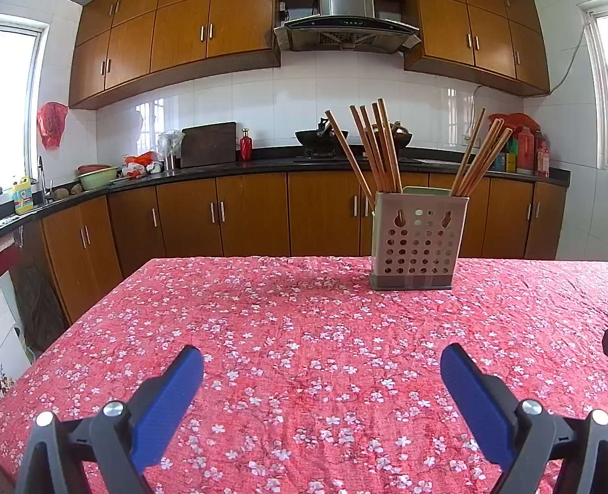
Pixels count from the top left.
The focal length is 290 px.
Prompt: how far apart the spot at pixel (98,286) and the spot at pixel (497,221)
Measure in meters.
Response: 2.41 m

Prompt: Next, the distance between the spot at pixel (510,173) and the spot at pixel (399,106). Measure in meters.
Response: 0.90 m

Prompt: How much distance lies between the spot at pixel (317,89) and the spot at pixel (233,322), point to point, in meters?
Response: 1.88 m

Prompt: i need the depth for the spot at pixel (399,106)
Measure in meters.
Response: 1.80 m

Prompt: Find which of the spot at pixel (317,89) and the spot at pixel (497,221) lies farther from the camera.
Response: The spot at pixel (317,89)

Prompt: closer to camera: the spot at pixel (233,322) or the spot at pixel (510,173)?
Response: The spot at pixel (233,322)

